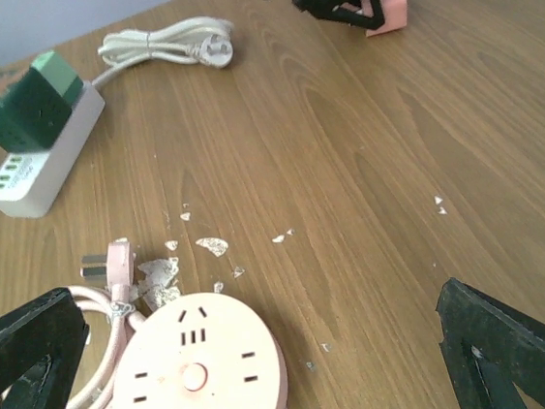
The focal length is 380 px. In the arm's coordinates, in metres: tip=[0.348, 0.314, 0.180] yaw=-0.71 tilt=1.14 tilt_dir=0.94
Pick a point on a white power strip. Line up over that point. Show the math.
White power strip: pixel (40, 172)
Where the gripper would land: (311, 404)
Offset right in the image ≈ -0.230 m
Offset up in the image ≈ 0.188 m
Image right, in the arm's axes = (cos(yaw), sin(yaw)) = (cos(-0.71), sin(-0.71)) = (0.758, -0.652)
Image up, in the arm's axes = (-sin(yaw), cos(yaw)) = (0.652, 0.758)
Move = offset right × image right + offset up × image up = -0.230 × (0.758, -0.652) + 0.188 × (0.652, 0.758) = (-0.052, 0.292) m
Goal = tip + move = (0.348, 0.314) + (-0.052, 0.292) = (0.296, 0.606) m
Distance to move = √((-0.052)² + 0.292²) = 0.297 m
Already lined up (within 0.02 m)? 0.297 ≥ 0.02, so no
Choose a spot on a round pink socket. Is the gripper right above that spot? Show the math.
Round pink socket: pixel (204, 361)
Where the gripper would land: (311, 404)
Offset right in the image ≈ -0.058 m
Offset up in the image ≈ 0.020 m
Image right, in the arm's axes = (cos(yaw), sin(yaw)) = (cos(-0.71), sin(-0.71)) = (0.758, -0.652)
Image up, in the arm's axes = (-sin(yaw), cos(yaw)) = (0.652, 0.758)
Move = offset right × image right + offset up × image up = -0.058 × (0.758, -0.652) + 0.020 × (0.652, 0.758) = (-0.031, 0.053) m
Goal = tip + move = (0.348, 0.314) + (-0.031, 0.053) = (0.317, 0.367) m
Distance to move = √((-0.031)² + 0.053²) = 0.061 m
Lined up (within 0.02 m)? 0.061 ≥ 0.02, so no
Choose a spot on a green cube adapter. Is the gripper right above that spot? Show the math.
Green cube adapter: pixel (20, 104)
Where the gripper would land: (311, 404)
Offset right in the image ≈ -0.223 m
Offset up in the image ≈ 0.218 m
Image right, in the arm's axes = (cos(yaw), sin(yaw)) = (cos(-0.71), sin(-0.71)) = (0.758, -0.652)
Image up, in the arm's axes = (-sin(yaw), cos(yaw)) = (0.652, 0.758)
Move = offset right × image right + offset up × image up = -0.223 × (0.758, -0.652) + 0.218 × (0.652, 0.758) = (-0.027, 0.311) m
Goal = tip + move = (0.348, 0.314) + (-0.027, 0.311) = (0.321, 0.625) m
Distance to move = √((-0.027)² + 0.311²) = 0.312 m
Lined up (within 0.02 m)? 0.312 ≥ 0.02, so no
